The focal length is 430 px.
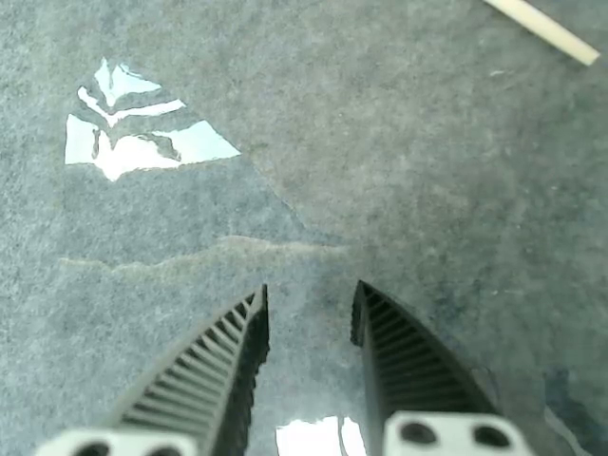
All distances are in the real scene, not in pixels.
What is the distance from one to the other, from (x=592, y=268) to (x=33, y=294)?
0.201 metres

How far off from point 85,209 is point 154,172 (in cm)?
3.4

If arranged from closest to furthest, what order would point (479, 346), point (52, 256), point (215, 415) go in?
point (215, 415), point (479, 346), point (52, 256)

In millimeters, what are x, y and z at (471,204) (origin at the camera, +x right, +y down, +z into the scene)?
(53, -8, 136)

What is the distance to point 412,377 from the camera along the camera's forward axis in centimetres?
8.9

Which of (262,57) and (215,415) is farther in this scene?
(262,57)

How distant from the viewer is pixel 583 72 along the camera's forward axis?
0.435ft

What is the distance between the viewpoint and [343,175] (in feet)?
0.489

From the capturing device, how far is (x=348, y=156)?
0.491ft

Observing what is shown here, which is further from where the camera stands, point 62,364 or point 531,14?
point 62,364

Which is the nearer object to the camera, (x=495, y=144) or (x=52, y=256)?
(x=495, y=144)

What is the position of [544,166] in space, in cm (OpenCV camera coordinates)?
(7.4, -1.9, 13.1)

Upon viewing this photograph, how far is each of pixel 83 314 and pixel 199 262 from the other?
53mm

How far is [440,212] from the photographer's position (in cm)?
13.8

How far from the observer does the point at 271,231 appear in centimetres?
15.3

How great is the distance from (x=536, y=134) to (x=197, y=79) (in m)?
0.125

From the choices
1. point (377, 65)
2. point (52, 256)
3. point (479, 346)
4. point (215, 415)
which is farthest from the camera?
point (52, 256)

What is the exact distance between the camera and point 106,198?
17.5cm

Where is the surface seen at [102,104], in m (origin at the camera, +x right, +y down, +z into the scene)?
(-0.085, -0.054, 0.183)

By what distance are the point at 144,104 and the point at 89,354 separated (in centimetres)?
10.1

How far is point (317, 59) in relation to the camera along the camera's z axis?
0.521ft

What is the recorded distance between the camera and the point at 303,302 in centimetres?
14.5

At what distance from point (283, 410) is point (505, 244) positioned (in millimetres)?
88
